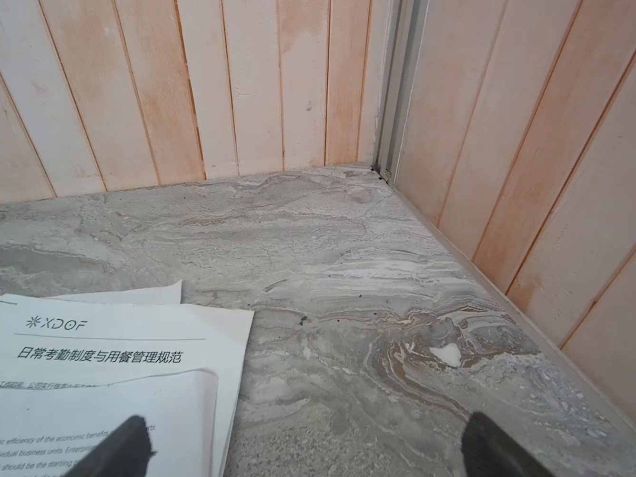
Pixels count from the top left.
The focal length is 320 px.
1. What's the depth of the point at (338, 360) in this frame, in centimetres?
22.7cm
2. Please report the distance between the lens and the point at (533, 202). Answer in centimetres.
31.8cm
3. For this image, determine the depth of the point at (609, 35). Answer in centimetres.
24.8cm
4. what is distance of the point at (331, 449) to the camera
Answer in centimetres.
18.1cm
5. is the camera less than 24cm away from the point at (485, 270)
no
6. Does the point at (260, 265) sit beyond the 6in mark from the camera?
yes
